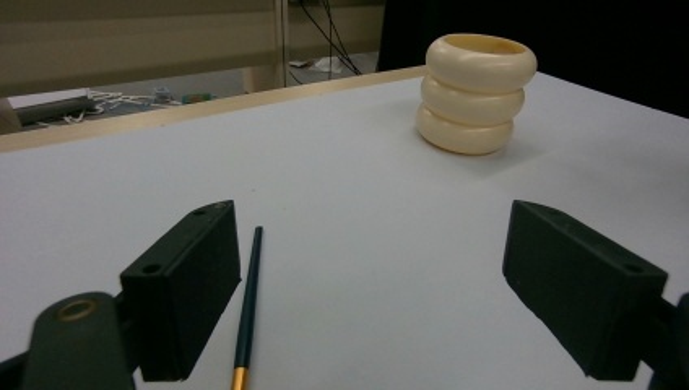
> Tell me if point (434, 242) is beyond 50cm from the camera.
No.
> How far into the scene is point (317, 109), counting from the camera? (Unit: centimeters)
43.6cm.
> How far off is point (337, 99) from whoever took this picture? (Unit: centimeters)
46.7cm.
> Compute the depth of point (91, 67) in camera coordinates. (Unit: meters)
1.157m.
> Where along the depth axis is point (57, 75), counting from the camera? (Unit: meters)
1.100m.
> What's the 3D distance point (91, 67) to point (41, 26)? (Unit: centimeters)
15.9cm.
